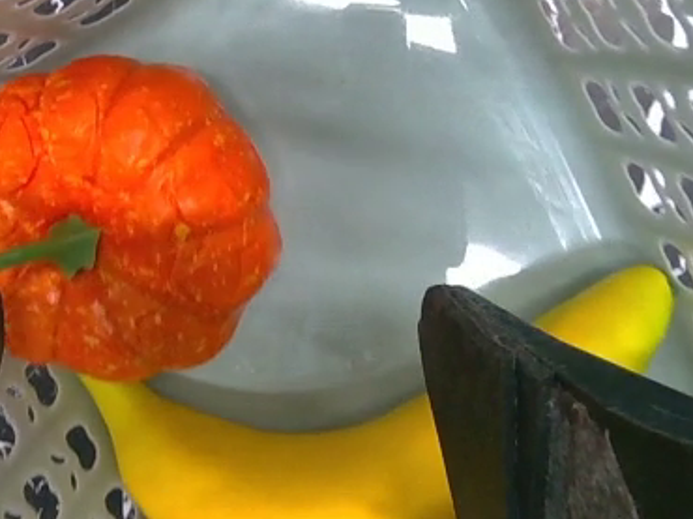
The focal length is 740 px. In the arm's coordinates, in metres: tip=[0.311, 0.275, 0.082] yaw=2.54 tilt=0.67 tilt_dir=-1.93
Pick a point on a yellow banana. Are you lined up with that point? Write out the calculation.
Yellow banana: at (345, 471)
Spot straight below the gripper: (228, 271)
Offset right in the image ~ 0.029 m
Offset up in the image ~ -0.056 m
Image right, in the arm's axes = (cos(yaw), sin(yaw)) = (cos(2.54), sin(2.54)) = (-0.824, 0.566)
Image up, in the arm's axes = (-sin(yaw), cos(yaw)) = (-0.566, -0.824)
Move = offset right * image right + offset up * image up = 0.029 * (-0.824, 0.566) + (-0.056) * (-0.566, -0.824) = (0.008, 0.063) m
Goal = tip + move = (0.311, 0.275) + (0.008, 0.063) = (0.319, 0.338) m
Distance to move = sqrt(0.008**2 + 0.063**2) = 0.064 m
Lined up (within 0.02 m)? 0.064 >= 0.02, so no
